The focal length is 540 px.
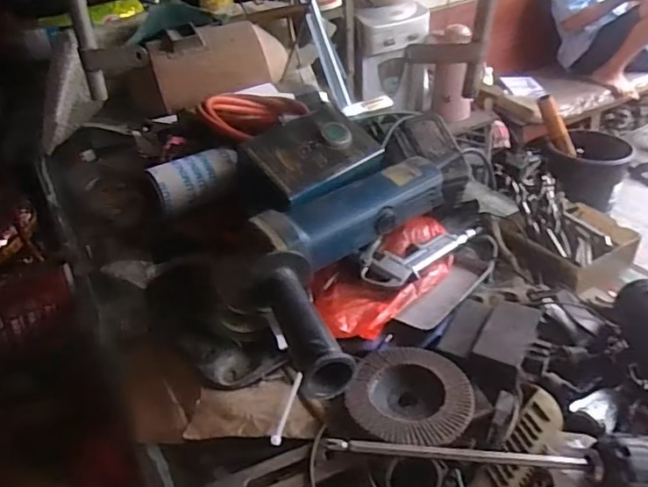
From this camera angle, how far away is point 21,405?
1.321 m

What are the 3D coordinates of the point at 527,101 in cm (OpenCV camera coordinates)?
(82.3, -58.2, 225.0)

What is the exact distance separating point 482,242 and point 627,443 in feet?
0.930

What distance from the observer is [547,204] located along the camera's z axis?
2.067 ft

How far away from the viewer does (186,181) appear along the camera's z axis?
2.142 feet

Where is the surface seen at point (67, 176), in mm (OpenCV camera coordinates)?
(-465, -121, 946)

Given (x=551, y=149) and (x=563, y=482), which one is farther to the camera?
(x=551, y=149)

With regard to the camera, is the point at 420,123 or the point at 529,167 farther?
the point at 529,167

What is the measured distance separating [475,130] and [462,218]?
1614mm

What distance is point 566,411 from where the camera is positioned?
44.5cm

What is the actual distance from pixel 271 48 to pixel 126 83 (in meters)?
0.276

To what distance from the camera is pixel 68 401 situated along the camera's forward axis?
1443 millimetres

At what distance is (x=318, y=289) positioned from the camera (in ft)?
1.832

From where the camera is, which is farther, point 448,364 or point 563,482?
point 448,364

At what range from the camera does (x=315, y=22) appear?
1143 millimetres

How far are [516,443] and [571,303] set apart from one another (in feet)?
0.528

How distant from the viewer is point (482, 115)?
7.037 ft

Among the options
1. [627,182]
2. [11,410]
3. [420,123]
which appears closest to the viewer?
[420,123]

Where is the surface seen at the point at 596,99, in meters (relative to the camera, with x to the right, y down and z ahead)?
(1.253, -0.669, 2.579)

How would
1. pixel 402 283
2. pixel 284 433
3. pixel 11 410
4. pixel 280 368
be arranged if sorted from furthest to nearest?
pixel 11 410 → pixel 402 283 → pixel 280 368 → pixel 284 433

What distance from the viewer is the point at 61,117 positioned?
90.1 centimetres

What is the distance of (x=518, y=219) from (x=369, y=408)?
12.14 inches

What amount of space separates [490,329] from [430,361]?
0.062 m
